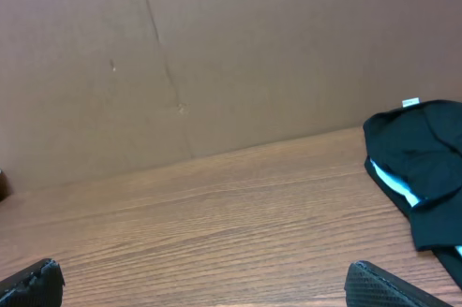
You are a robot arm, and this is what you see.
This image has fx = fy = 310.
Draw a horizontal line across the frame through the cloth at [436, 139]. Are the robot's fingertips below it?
Yes.
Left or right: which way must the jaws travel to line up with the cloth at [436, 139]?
I'd say right.
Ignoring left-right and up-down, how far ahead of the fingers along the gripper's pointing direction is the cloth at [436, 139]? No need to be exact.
Still 12 in.
